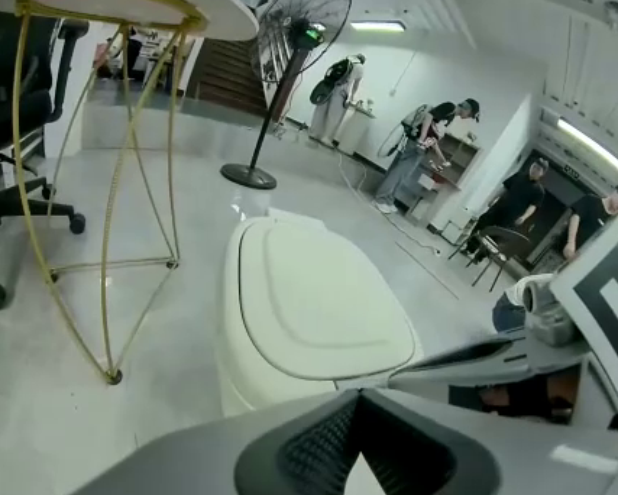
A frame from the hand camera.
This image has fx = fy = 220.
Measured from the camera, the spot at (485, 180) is 256.7 cm away.
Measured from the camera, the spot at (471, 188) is 247.5 cm away.
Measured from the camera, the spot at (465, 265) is 215.6 cm away.
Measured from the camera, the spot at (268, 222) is 30.5 cm away.
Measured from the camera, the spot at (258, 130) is 184.1 cm away.
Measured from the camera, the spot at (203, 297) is 65.3 cm away.
